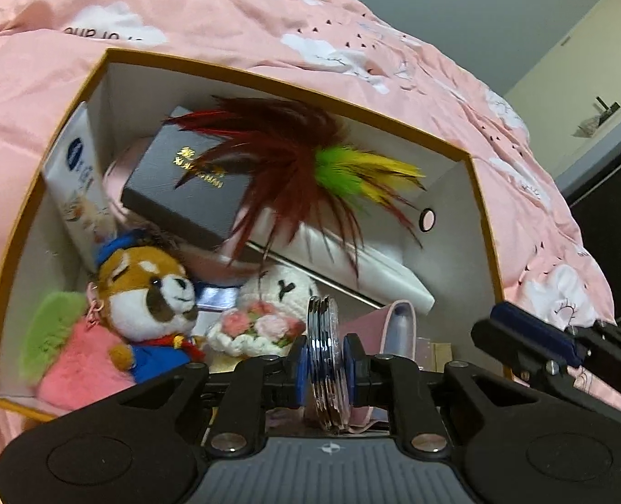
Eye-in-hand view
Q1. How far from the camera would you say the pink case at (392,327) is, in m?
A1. 0.191m

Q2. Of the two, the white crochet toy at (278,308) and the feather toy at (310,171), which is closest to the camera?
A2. The white crochet toy

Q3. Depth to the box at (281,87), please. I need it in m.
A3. 0.213m

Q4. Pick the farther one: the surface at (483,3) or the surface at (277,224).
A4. The surface at (483,3)

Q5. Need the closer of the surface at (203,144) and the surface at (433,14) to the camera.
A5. The surface at (203,144)

